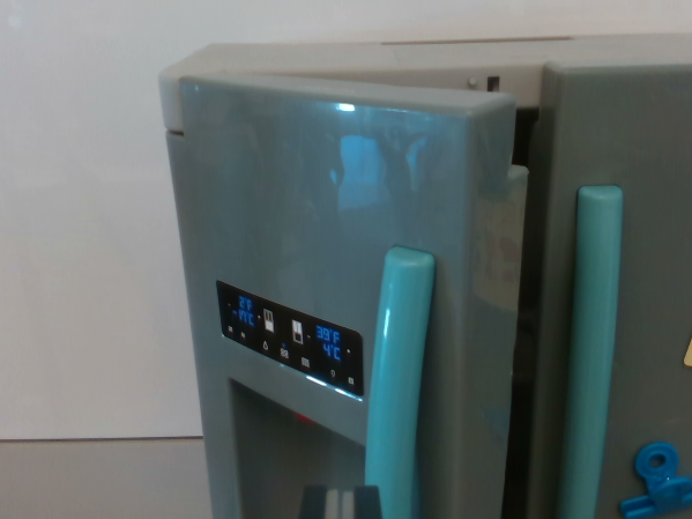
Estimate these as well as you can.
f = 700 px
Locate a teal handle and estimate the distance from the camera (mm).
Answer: 397,390, 265 mm
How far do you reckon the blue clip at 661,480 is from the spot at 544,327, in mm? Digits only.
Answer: 112
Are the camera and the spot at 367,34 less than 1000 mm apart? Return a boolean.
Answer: True
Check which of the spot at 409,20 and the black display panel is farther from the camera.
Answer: spot at 409,20
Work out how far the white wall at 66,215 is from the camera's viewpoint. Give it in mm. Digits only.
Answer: 630
